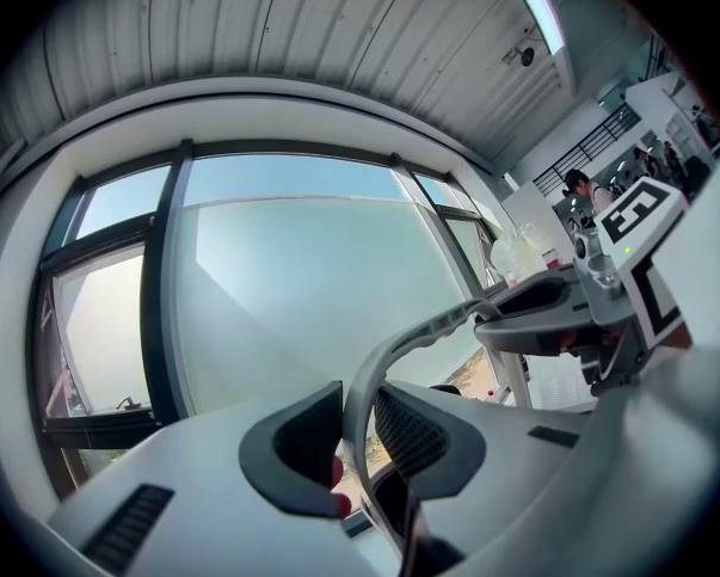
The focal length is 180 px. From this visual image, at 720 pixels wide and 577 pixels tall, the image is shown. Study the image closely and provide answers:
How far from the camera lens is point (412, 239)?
1184 mm

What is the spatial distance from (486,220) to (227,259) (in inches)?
92.13

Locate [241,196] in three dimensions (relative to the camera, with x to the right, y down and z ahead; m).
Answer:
(-0.621, -0.492, 0.791)

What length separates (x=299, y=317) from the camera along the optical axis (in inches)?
27.44

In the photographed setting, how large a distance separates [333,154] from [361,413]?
5.178ft

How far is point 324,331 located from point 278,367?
0.225 meters

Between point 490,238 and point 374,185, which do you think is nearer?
point 374,185

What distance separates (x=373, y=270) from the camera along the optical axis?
0.940 meters

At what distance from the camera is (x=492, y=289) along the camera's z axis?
1.263 meters

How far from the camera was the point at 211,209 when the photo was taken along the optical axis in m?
0.694

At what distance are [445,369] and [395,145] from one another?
1815 millimetres

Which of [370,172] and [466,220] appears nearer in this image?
[370,172]

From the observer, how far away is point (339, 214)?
1.001 m

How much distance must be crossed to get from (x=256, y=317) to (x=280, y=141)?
1.228 m

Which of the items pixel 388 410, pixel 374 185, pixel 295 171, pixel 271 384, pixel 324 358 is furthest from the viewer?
pixel 374 185

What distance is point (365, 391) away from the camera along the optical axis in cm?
8.4

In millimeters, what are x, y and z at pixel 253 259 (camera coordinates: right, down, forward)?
(-456, -125, 703)

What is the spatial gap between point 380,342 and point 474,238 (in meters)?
1.583

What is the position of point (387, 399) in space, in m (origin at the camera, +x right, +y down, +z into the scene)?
(0.014, 0.057, 0.083)

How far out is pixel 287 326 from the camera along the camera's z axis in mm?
664

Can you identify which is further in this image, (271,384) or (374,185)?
(374,185)

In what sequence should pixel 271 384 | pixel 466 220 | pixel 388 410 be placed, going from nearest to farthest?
pixel 388 410, pixel 271 384, pixel 466 220

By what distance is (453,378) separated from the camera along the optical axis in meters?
0.902
